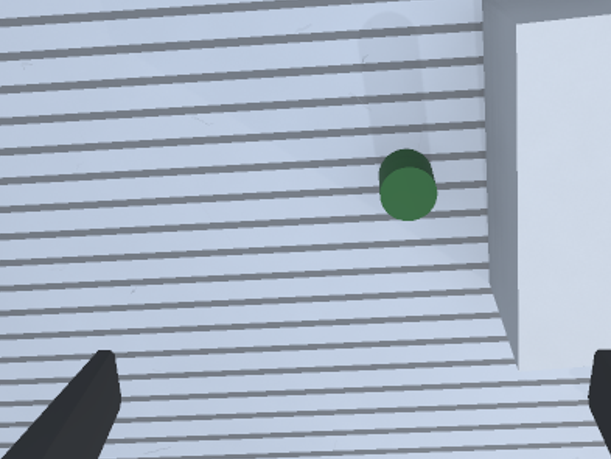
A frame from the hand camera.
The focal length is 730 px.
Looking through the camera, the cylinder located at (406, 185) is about 27.7 cm away.
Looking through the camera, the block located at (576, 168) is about 22.4 cm away.
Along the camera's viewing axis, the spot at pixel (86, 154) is 30.6 cm out.
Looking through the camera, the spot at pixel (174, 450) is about 36.6 cm away.
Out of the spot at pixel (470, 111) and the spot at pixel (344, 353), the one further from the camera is the spot at pixel (344, 353).
